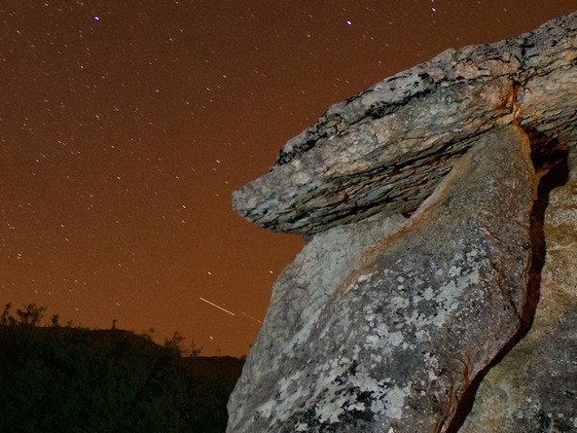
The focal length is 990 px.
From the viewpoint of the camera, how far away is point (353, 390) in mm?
8805

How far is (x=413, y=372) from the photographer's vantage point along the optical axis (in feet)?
28.8

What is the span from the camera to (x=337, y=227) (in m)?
12.1

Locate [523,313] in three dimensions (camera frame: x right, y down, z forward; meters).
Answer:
(2.21, 0.94, 9.87)

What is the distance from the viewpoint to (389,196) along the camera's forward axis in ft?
37.9

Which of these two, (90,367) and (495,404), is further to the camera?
(90,367)

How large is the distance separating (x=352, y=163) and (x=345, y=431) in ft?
9.97

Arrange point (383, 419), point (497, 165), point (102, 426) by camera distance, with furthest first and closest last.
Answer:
1. point (102, 426)
2. point (497, 165)
3. point (383, 419)

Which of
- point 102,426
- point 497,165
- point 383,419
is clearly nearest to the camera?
point 383,419

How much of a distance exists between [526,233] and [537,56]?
5.75 feet

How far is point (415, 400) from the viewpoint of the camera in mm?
8637

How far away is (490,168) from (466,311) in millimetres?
1722

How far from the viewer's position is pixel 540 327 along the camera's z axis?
1013cm

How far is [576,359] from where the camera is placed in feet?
32.1

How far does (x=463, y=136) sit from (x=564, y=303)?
1925 mm

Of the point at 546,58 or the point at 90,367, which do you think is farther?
the point at 90,367

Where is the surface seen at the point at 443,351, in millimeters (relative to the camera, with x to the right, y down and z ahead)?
(1328, 1190, 8933)

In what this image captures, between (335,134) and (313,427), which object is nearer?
(313,427)

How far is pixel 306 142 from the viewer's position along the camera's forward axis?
35.0 ft

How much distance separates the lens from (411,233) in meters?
10.2

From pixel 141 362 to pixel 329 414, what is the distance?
417 inches

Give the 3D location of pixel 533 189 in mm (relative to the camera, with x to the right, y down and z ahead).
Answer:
(2389, -262, 10305)

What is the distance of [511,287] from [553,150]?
9.63 ft
